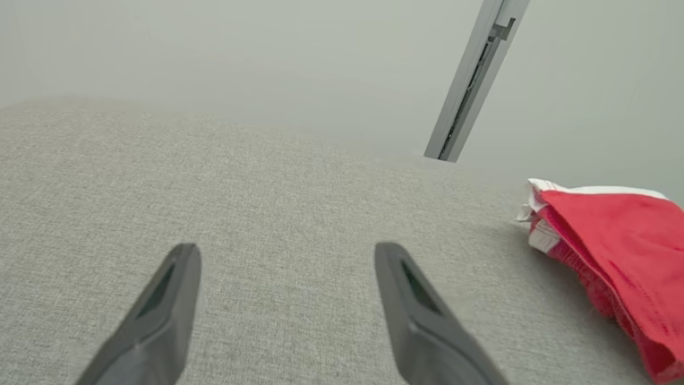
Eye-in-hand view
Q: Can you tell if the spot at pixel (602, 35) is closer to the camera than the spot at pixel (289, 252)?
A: no
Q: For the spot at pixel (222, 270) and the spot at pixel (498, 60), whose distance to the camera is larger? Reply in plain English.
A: The spot at pixel (498, 60), it's more distant.
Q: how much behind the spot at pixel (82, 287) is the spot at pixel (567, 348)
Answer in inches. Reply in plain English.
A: Estimated 2.0 inches.
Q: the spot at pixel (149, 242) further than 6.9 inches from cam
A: yes
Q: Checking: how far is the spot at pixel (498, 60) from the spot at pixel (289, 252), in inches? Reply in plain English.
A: Roughly 26.0 inches.
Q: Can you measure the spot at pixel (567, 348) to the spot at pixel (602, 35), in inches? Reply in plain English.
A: That's roughly 27.5 inches.
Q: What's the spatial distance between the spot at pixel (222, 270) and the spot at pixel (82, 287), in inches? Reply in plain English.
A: Around 2.9 inches, point to point.
